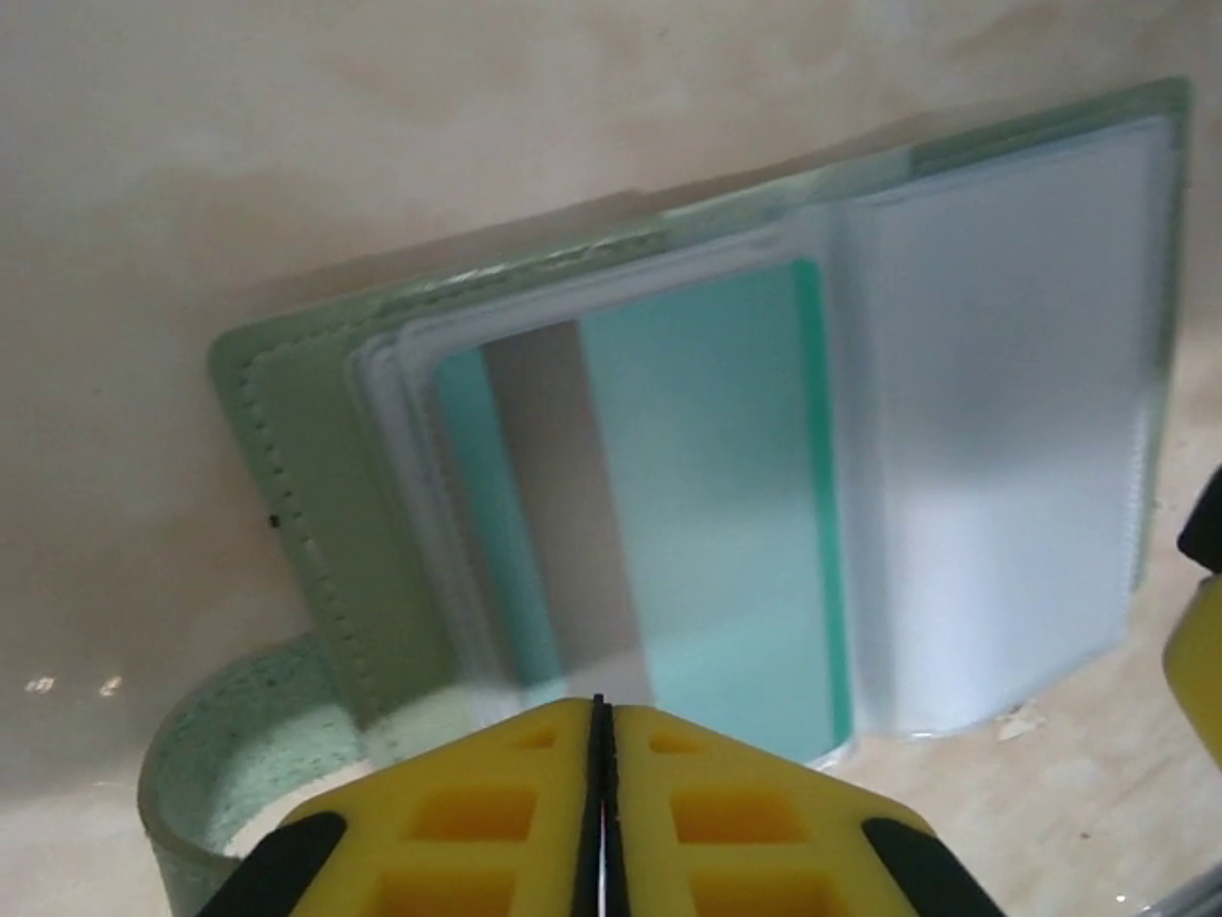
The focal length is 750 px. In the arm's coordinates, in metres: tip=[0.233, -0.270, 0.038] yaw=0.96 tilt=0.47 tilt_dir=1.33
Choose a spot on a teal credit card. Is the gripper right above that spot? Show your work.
Teal credit card: at (716, 497)
Spot straight below the gripper: (555, 672)
Error right in the picture ≈ 0.025 m
Error up in the picture ≈ 0.024 m
Picture right, in the arm's axes = (cos(yaw), sin(yaw)) = (cos(0.96), sin(0.96)) = (0.574, 0.819)
Picture up, in the arm's axes = (-sin(yaw), cos(yaw)) = (-0.819, 0.574)
Move = error right × picture right + error up × picture up = 0.025 × (0.574, 0.819) + 0.024 × (-0.819, 0.574) = (-0.005, 0.034) m
Target = tip + move = (0.233, -0.270) + (-0.005, 0.034) = (0.228, -0.236) m
Length of the move = √((-0.005)² + 0.034²) = 0.034 m
Lined up (within 0.02 m)? 0.034 ≥ 0.02, so no
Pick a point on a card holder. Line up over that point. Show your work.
Card holder: at (308, 478)
Spot straight below the gripper: (555, 672)
Error right in the picture ≈ -0.030 m
Error up in the picture ≈ 0.032 m
Picture right, in the arm's axes = (cos(yaw), sin(yaw)) = (cos(0.96), sin(0.96)) = (0.574, 0.819)
Picture up, in the arm's axes = (-sin(yaw), cos(yaw)) = (-0.819, 0.574)
Move = error right × picture right + error up × picture up = -0.030 × (0.574, 0.819) + 0.032 × (-0.819, 0.574) = (-0.043, -0.006) m
Target = tip + move = (0.233, -0.270) + (-0.043, -0.006) = (0.190, -0.276) m
Length of the move = √((-0.043)² + (-0.006)²) = 0.043 m
Lined up before moving (within 0.02 m)? 0.043 ≥ 0.02, so no
